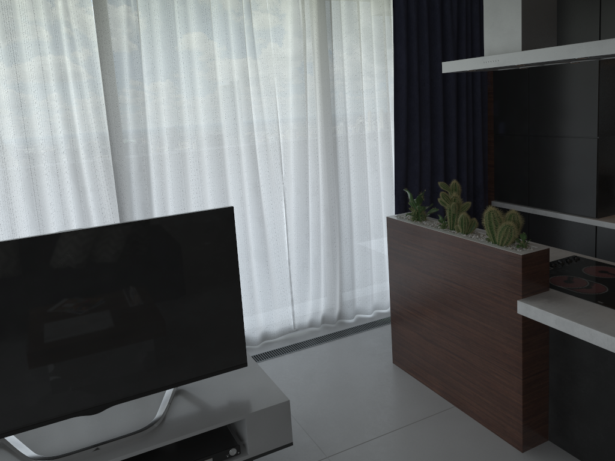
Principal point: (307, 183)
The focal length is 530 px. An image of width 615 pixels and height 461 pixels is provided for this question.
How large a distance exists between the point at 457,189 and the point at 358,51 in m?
1.45

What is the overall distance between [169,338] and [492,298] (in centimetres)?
150

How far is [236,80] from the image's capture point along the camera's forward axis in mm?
3519

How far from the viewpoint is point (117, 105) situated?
3169 millimetres

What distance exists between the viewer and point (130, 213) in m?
3.30

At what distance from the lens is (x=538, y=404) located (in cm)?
250

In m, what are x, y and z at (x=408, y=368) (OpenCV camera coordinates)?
(0.62, 1.14, 3.25)

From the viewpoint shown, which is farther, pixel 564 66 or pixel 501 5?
pixel 564 66

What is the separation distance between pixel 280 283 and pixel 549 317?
200 cm

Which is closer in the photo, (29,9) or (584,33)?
(29,9)

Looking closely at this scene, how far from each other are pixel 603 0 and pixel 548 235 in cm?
170

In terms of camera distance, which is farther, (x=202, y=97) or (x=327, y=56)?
(x=327, y=56)

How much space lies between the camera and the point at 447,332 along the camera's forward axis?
2873 mm

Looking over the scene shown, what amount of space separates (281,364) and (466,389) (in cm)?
122

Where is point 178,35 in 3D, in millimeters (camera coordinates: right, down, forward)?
(-807, -928, 3325)

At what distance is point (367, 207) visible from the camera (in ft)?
13.2

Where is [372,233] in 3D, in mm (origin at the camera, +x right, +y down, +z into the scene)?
(505, 396, 4146)

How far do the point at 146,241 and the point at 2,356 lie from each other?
617mm

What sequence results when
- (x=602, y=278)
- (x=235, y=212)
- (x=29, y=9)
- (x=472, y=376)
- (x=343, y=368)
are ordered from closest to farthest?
(x=602, y=278) → (x=472, y=376) → (x=29, y=9) → (x=343, y=368) → (x=235, y=212)

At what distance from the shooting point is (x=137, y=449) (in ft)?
6.23

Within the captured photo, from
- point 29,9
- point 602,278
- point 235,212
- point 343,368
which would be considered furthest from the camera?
point 235,212

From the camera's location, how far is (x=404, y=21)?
12.9ft

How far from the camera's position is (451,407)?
2.89 m
